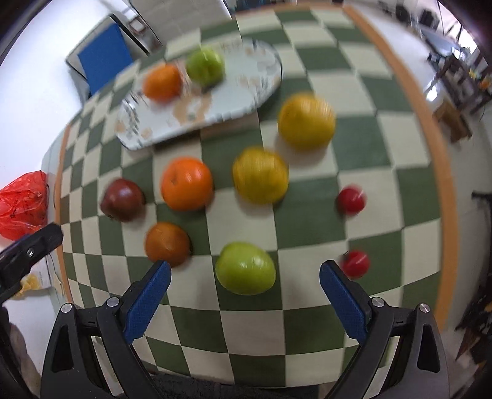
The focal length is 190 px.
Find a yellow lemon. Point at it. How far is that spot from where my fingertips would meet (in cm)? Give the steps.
Where the fingertips would meet: pixel (245, 260), depth ≈ 12.9 cm
Yellow lemon: pixel (260, 173), depth ≈ 16.2 cm
Ahead = object depth − fingertip depth = 16.2 − 12.9 = 3.3 cm
Right of the fingertips ≈ 1.3 cm
Down from the fingertips ≈ -6.7 cm
Straight-line distance = √(ahead² + right² + down²) = √(3.3² + 1.3² + (-6.7)²) = 7.6 cm
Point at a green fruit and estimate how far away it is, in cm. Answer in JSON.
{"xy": [245, 269], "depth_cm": 16.8}
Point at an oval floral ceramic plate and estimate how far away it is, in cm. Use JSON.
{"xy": [253, 65], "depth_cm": 21.5}
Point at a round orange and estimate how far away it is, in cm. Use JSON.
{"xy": [187, 184], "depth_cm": 18.7}
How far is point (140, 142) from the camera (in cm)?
24.3
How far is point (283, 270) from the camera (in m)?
0.203
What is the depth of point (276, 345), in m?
0.197
